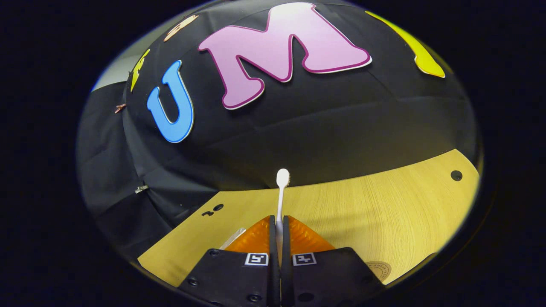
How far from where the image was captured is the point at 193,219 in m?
0.419

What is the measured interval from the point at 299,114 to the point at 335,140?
0.334 ft

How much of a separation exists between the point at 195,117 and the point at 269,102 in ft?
0.780

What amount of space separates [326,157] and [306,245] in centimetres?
26.4

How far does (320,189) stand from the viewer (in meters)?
0.353

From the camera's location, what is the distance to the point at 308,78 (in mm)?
219

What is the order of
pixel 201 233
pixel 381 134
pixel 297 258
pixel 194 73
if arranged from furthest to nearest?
pixel 201 233
pixel 194 73
pixel 381 134
pixel 297 258

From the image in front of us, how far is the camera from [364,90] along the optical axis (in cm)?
19.4

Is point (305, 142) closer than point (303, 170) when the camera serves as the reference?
Yes

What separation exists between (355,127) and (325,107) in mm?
80

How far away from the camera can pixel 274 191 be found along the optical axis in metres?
0.439

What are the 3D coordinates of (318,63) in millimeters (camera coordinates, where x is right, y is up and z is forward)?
(85, 203, 192)

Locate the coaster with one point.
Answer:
(378, 269)

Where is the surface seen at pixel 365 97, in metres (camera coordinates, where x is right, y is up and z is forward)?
(0.181, 0.133, 0.202)

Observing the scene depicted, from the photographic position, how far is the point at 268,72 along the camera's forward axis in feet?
0.756

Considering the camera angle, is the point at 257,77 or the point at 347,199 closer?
the point at 257,77

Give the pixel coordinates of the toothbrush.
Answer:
(281, 192)

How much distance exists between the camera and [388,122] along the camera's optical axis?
0.208 meters

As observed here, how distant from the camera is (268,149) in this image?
343 millimetres
